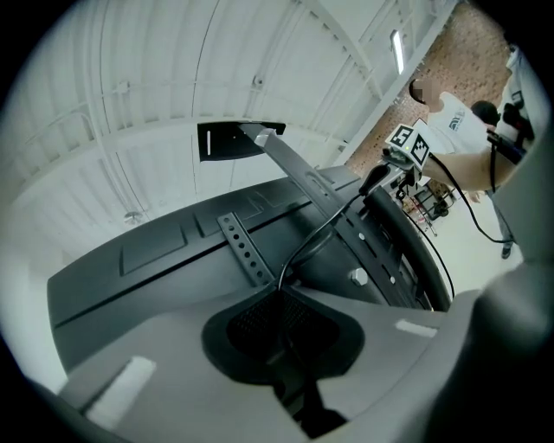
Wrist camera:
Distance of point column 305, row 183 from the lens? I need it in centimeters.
It's about 20.5 centimeters away.
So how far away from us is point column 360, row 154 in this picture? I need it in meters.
Close to 2.797 meters.
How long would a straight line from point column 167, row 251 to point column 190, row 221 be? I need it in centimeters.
7.1 centimeters or so.
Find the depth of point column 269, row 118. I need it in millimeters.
1406 millimeters from the camera.
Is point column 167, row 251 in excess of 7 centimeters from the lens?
Yep
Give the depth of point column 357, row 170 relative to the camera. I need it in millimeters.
Estimated at 3020 millimeters.
